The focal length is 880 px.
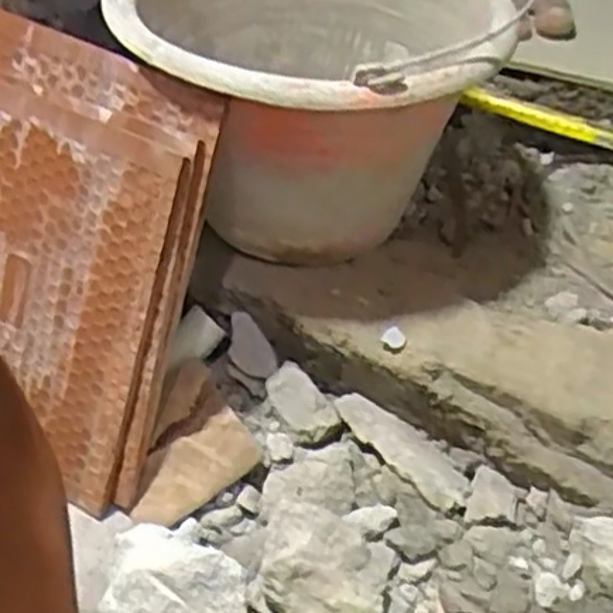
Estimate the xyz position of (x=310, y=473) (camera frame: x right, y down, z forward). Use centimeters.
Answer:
(0.2, 11.1, 57.7)

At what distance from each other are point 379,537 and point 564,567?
0.380 ft

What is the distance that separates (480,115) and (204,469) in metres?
0.386

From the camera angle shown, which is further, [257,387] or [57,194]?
[257,387]

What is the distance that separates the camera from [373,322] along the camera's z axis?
0.599 m

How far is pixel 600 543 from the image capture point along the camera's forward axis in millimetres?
531

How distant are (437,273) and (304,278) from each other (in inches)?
3.73

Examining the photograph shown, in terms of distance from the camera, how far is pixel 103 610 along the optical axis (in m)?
0.516

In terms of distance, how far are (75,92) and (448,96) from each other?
0.229 m

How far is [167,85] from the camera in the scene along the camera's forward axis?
1.707 feet

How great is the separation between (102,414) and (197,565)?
124 mm

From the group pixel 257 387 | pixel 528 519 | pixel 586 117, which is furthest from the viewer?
pixel 586 117

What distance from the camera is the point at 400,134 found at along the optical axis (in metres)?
0.521

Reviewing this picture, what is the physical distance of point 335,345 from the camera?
0.604 metres

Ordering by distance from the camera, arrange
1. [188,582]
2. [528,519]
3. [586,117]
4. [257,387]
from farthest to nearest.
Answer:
[586,117] > [257,387] > [528,519] > [188,582]

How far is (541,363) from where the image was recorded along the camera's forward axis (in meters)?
0.560

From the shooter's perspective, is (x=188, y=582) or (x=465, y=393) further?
(x=465, y=393)

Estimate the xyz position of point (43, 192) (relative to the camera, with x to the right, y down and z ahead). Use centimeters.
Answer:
(-16.6, -7.1, 55.8)

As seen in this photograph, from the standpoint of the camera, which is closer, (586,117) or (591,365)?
(591,365)

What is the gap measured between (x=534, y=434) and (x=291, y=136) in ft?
0.791

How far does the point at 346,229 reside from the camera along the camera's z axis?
0.612 meters

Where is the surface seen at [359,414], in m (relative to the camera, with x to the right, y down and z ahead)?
(0.037, 0.076, 0.610)

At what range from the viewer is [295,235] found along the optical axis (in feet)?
2.010
